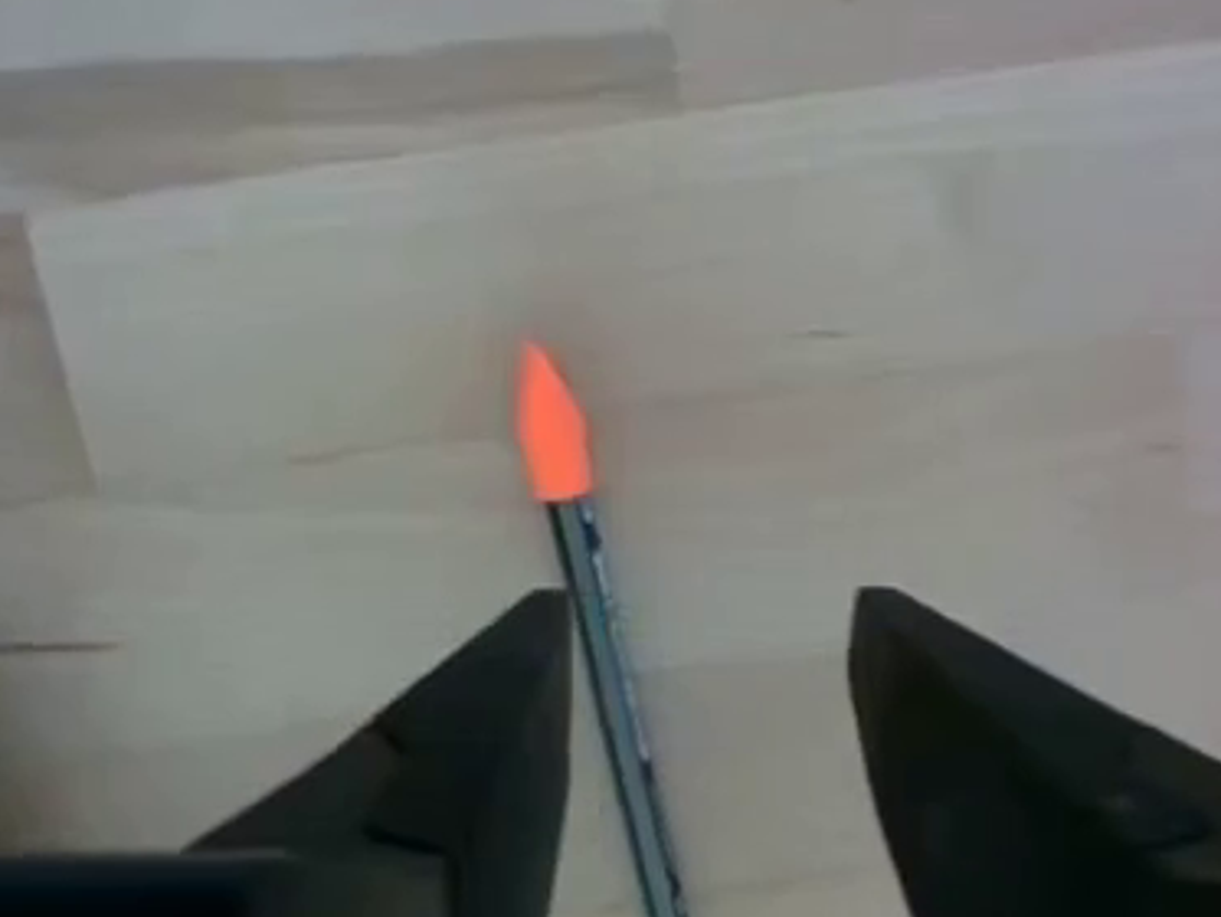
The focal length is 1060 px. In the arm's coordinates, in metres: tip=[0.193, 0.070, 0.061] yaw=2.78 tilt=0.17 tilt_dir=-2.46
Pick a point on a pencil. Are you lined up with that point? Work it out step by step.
Pencil: at (594, 600)
Going straight down, the gripper lands at: (626, 478)
Error right in the image ≈ -0.006 m
Error up in the image ≈ -0.020 m
Image right, in the arm's axes = (cos(yaw), sin(yaw)) = (cos(2.78), sin(2.78)) = (-0.935, 0.354)
Image up, in the arm's axes = (-sin(yaw), cos(yaw)) = (-0.354, -0.935)
Move = error right * image right + error up * image up = -0.006 * (-0.935, 0.354) + (-0.020) * (-0.354, -0.935) = (0.013, 0.017) m
Goal = tip + move = (0.193, 0.070) + (0.013, 0.017) = (0.206, 0.087) m
Distance to move = sqrt(0.013^2 + 0.017^2) = 0.021 m
Lined up (within 0.02 m)? 0.021 >= 0.02, so no
